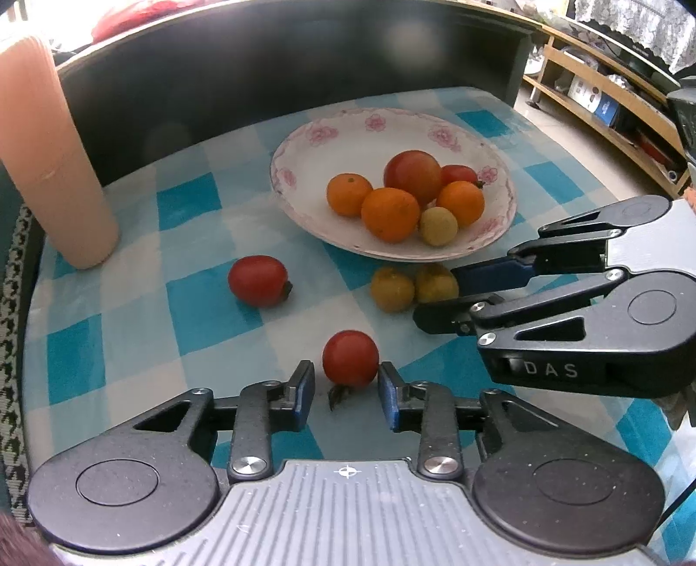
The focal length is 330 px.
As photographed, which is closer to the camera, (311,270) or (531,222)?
(311,270)

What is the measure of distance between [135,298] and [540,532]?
0.240 m

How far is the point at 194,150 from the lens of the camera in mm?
281

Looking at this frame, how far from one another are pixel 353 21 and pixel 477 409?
340 millimetres

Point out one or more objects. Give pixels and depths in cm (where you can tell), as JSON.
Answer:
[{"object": "plate", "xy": [348, 126], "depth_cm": 26.9}, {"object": "large red tomato", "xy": [412, 176], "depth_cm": 20.4}, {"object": "small red tomato", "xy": [350, 357], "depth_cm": 14.4}, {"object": "black raised wall", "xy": [304, 57], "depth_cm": 25.7}, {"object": "tall pink ribbed cylinder", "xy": [52, 165]}, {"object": "wooden shelf", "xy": [629, 100]}]

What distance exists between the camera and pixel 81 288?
0.192m

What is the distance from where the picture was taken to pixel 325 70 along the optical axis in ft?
0.917

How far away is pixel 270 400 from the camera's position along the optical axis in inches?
4.21

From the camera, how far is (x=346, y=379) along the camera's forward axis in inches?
5.69

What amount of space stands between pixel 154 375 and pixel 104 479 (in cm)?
13.4

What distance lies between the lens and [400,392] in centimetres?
11.1

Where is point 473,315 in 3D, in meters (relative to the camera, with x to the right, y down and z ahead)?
(0.056, 0.009, 0.136)

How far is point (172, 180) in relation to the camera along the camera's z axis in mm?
261

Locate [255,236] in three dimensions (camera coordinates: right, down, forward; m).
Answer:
(-0.066, -0.041, 0.225)

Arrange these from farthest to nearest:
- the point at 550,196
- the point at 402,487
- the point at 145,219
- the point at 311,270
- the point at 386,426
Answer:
the point at 550,196
the point at 145,219
the point at 311,270
the point at 386,426
the point at 402,487

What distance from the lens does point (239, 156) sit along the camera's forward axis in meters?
0.278

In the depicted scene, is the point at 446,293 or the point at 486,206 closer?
the point at 446,293

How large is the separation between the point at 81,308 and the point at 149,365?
0.282 feet
